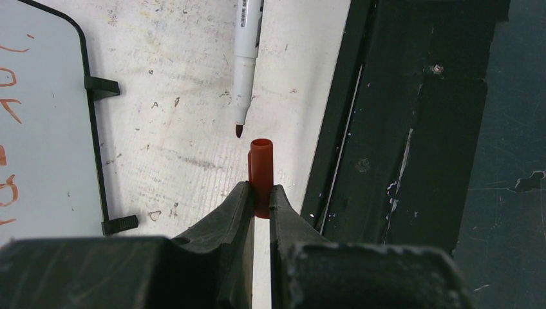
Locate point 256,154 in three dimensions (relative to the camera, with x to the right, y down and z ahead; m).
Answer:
(-0.007, -0.002, 0.132)

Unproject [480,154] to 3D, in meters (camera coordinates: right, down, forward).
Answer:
(0.218, -0.003, 0.288)

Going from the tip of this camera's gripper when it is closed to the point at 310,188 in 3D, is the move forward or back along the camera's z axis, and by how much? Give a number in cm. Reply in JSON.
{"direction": "forward", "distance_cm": 14.2}

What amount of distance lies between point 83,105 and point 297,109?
21.4 centimetres

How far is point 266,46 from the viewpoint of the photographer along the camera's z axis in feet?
0.996

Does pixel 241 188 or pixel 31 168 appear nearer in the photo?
pixel 241 188

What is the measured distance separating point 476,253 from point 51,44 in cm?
46.1

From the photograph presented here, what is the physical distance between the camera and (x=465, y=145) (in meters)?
0.289

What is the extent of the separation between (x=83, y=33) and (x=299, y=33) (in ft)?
0.742

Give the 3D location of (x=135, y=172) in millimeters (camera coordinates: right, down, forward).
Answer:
(-144, 15, 294)

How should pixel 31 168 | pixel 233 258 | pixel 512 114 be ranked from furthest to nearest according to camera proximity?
pixel 512 114, pixel 31 168, pixel 233 258

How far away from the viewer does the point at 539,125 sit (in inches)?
11.41

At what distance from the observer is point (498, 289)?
0.277m

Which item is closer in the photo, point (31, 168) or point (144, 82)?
point (31, 168)

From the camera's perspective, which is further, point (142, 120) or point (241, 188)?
point (142, 120)

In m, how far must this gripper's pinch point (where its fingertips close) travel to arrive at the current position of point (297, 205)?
0.147

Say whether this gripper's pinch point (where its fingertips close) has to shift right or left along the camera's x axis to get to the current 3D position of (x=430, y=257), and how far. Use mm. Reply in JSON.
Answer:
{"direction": "right", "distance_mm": 24}

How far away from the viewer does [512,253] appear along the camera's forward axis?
11.02 inches

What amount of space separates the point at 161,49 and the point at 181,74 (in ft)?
0.120

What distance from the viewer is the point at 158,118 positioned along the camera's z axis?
0.298m

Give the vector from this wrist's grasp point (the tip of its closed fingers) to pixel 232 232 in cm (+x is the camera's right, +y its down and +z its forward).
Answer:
(-0.6, 0.5, -6.8)

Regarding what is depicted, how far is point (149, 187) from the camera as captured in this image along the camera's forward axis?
11.50 inches

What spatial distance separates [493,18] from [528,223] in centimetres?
22.0

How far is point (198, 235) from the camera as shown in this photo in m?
0.078

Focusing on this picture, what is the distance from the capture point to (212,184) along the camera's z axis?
0.957ft

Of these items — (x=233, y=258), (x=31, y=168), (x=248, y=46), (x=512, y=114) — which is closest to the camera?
(x=233, y=258)

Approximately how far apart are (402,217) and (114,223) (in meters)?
0.283
